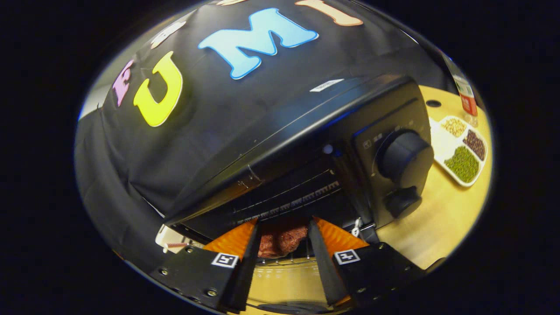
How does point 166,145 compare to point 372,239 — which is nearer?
point 372,239

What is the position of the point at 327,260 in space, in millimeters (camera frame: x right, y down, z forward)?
(30, 74, 65)

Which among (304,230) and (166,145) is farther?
(166,145)

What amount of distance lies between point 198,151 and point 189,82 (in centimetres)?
28.4

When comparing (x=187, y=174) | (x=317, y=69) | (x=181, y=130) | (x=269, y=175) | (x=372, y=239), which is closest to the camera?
(x=269, y=175)

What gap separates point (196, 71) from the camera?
1.002 ft

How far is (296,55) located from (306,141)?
384 mm

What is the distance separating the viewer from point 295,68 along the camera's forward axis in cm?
30.3

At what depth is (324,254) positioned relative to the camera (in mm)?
74

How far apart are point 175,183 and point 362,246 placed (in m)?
0.716

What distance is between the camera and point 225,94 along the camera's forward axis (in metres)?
0.347

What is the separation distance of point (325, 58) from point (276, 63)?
14.1cm

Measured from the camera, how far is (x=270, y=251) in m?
0.128

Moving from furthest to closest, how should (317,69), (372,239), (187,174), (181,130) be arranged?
1. (187,174)
2. (181,130)
3. (317,69)
4. (372,239)

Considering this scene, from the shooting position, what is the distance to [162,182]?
0.498 metres

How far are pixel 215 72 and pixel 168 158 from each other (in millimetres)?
436

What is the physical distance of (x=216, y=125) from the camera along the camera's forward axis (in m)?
0.392

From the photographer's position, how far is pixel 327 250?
0.077m

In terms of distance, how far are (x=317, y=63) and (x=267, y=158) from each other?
0.383 meters

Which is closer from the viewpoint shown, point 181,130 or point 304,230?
point 304,230

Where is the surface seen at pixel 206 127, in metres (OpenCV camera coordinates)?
(-0.239, -0.118, 0.395)

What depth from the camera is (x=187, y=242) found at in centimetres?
24.1

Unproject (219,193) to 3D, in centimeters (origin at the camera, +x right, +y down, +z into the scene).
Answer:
(-4.3, 2.6, 8.9)
